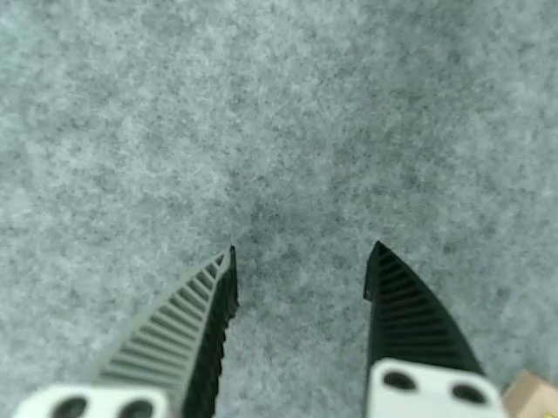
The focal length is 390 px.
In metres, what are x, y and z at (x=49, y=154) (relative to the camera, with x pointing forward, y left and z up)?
(0.111, 0.064, 0.015)

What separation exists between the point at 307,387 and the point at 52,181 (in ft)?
0.347

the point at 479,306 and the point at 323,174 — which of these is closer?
the point at 323,174

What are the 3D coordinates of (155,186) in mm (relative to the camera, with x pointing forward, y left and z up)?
(116, 36, 7)

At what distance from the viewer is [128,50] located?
11.0 centimetres

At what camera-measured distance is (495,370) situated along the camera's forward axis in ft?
0.500

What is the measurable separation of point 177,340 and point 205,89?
0.229 feet

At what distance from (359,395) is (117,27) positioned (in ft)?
0.471

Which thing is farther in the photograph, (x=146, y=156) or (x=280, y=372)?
(x=280, y=372)

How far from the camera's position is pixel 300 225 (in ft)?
0.417

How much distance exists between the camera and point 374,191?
0.130 meters

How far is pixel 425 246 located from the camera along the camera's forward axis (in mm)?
137

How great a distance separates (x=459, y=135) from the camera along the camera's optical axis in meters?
0.131

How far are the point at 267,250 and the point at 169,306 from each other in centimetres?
4.1

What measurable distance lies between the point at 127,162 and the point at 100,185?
1.0cm

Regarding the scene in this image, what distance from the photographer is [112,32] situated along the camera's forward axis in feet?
0.356

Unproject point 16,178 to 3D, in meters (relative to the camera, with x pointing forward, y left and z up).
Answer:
(0.110, 0.073, 0.009)

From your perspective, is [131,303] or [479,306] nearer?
[131,303]

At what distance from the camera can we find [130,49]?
0.360ft

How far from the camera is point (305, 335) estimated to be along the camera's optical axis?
0.443 feet
